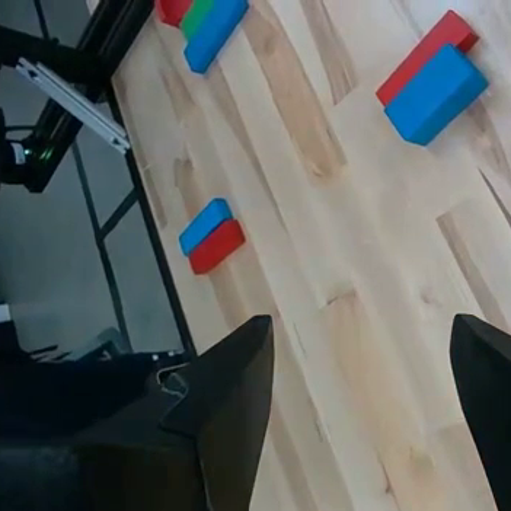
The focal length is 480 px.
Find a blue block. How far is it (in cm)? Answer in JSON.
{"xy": [449, 85], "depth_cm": 29.8}
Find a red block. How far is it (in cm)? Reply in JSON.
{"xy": [224, 240], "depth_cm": 47.1}
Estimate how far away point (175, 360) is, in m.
0.512
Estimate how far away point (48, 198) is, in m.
2.883
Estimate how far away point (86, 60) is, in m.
0.605
